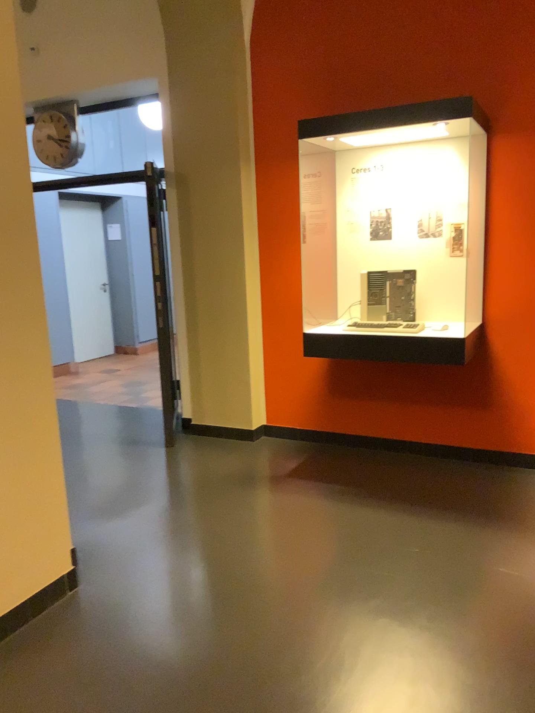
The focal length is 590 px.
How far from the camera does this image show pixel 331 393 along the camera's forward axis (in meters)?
4.16

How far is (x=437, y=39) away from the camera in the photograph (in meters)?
3.44

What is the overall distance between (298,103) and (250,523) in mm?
2659

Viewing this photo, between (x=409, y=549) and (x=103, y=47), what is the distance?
4.02 meters

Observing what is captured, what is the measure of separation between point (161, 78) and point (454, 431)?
322 cm

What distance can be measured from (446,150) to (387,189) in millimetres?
411

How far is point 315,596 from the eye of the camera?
7.84ft

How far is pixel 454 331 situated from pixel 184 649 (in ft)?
6.84

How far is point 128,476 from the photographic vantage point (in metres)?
3.75

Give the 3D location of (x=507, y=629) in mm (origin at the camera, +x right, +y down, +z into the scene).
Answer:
(870, 1015, 2148)

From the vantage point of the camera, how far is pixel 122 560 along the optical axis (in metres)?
2.73

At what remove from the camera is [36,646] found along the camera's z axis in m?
2.15

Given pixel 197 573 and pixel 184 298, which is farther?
pixel 184 298

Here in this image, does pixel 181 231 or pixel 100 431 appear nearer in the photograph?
pixel 181 231

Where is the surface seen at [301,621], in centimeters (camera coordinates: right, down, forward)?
(13, 103, 224)

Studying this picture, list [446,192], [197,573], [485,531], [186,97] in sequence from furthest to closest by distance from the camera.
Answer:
[186,97] > [446,192] > [485,531] > [197,573]

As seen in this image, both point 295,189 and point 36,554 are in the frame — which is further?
point 295,189

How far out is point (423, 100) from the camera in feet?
11.3

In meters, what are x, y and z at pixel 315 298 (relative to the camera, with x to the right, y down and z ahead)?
(0.34, -0.35, 4.13)

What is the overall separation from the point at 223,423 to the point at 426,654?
261cm

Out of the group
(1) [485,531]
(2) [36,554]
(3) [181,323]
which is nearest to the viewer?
(2) [36,554]

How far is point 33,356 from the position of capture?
2277mm

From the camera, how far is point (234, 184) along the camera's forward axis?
405 cm
